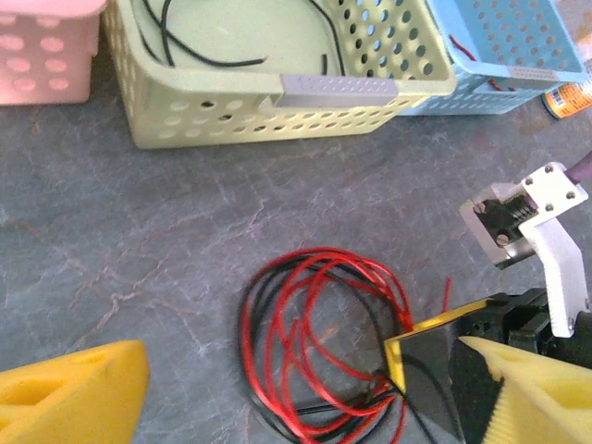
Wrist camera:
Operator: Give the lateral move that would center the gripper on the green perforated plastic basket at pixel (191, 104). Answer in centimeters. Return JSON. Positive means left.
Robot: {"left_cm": 5.1}
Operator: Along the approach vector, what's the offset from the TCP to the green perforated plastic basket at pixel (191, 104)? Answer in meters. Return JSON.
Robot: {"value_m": 0.114}
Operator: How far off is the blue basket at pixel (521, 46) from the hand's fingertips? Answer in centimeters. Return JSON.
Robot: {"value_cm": 44.8}
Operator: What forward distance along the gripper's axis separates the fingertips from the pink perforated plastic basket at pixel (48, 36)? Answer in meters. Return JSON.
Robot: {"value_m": 0.100}
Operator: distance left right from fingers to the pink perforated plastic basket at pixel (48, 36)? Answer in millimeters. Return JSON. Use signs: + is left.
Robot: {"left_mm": 105}
